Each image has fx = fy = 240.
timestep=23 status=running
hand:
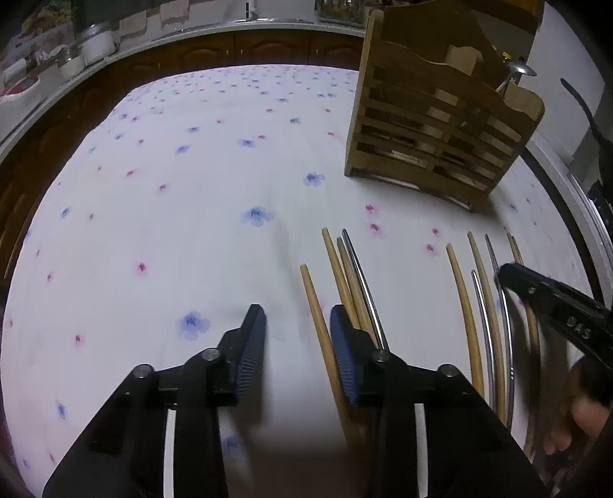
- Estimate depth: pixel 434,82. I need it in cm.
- 10.1 centimeters
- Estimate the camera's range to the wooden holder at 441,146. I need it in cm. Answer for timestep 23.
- 14.0 centimeters
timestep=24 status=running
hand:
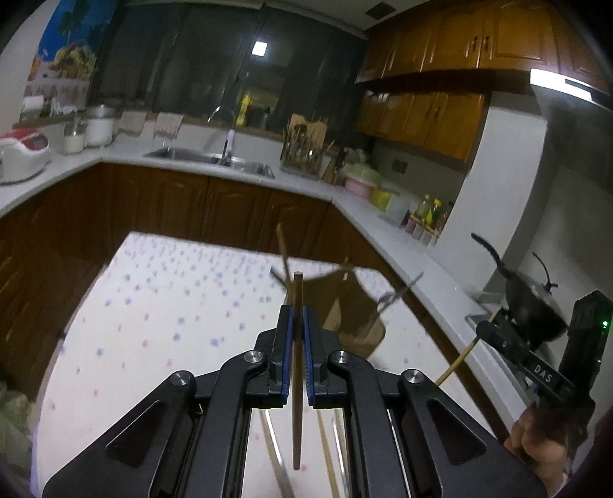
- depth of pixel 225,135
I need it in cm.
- 152.8 centimeters
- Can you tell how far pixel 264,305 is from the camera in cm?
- 47.7 centimeters
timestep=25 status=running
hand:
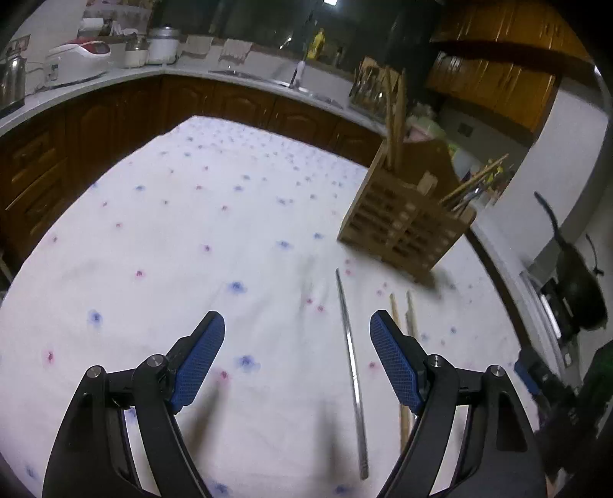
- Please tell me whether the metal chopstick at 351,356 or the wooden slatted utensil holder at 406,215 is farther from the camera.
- the wooden slatted utensil holder
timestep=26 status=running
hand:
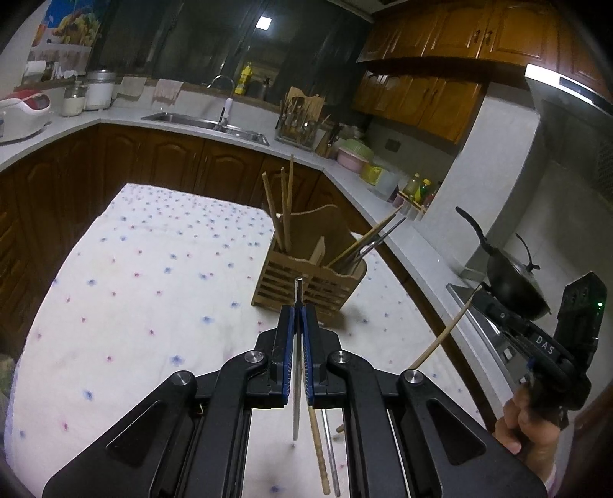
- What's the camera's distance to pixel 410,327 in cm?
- 47.7 centimeters
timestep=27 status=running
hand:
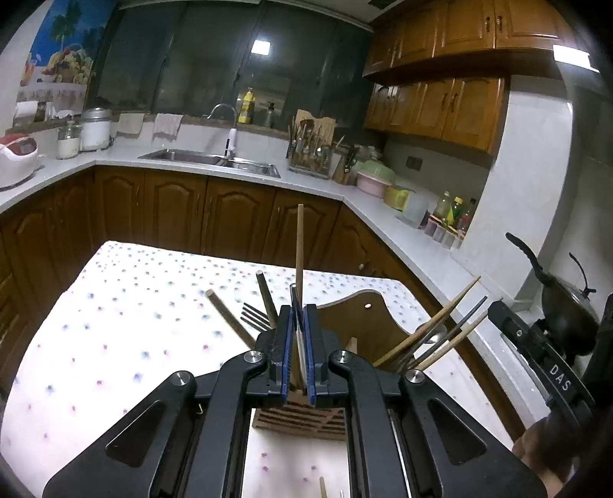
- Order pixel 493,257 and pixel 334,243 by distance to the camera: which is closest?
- pixel 493,257
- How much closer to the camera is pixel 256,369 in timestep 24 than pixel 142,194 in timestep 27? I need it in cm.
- 94.8 centimeters
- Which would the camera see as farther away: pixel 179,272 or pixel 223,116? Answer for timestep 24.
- pixel 223,116
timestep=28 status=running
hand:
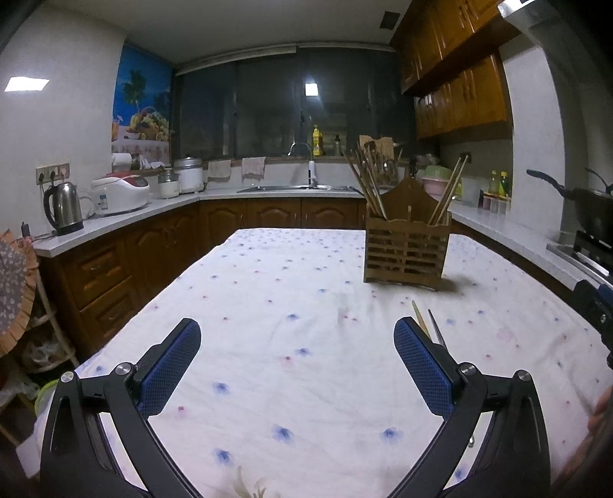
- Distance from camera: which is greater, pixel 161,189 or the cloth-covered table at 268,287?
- pixel 161,189
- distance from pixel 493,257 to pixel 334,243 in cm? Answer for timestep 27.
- 82.2 centimeters
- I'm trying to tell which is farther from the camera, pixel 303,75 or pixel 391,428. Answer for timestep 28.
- pixel 303,75
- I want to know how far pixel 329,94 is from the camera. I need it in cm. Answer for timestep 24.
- 164.2 centimeters
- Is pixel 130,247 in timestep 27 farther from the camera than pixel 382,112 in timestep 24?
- no
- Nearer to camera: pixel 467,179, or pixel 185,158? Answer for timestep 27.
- pixel 467,179
